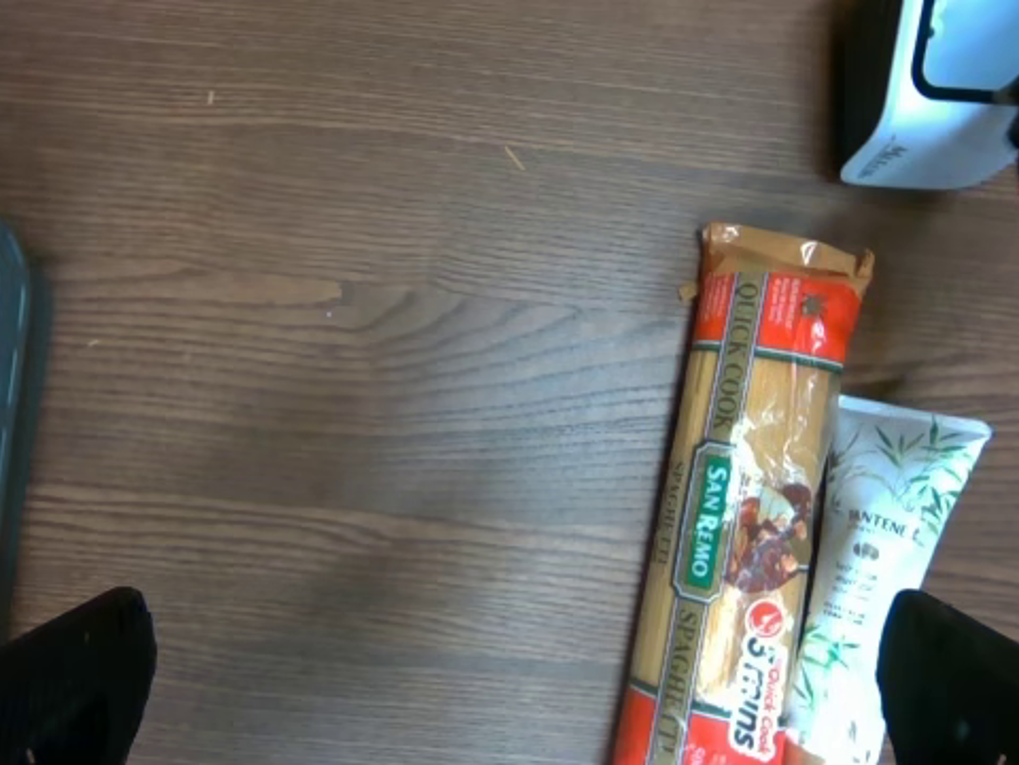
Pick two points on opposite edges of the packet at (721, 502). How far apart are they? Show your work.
Physical span ≈ 7.5 cm
Endpoints: (663, 492), (811, 518)
Span in the image = sqrt((811 - 663)^2 + (518 - 492)^2) = 150 px
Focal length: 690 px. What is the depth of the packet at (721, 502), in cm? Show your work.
Distance from the camera = focal length * physical span / span in the image = 690 * 7.5 / 150 = 34.5 cm
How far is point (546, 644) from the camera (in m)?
0.38
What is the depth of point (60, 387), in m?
0.37
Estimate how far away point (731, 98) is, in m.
0.41
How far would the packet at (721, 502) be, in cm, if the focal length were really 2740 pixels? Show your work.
Distance from the camera = focal length * physical span / span in the image = 2740 * 7.5 / 150 = 137.0 cm
